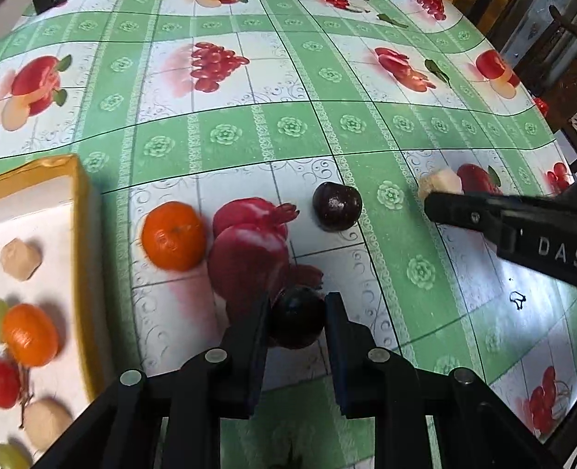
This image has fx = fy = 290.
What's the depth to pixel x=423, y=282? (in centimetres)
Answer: 16.8 cm
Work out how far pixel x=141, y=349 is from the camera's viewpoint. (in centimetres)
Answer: 12.8 cm
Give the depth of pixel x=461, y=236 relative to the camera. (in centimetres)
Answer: 18.8 cm
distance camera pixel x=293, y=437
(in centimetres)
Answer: 12.1 cm
